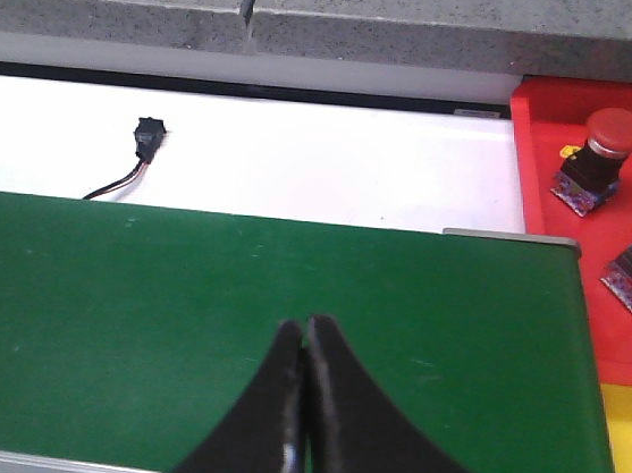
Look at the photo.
Of right or left, which half of the picture lacks the part of the red tray at <550, 107>?
Answer:
Left
Which side edge of the image, left or right, would the red tray at <550, 107> reach if pushed sideways along the longest route out?
Answer:
Left
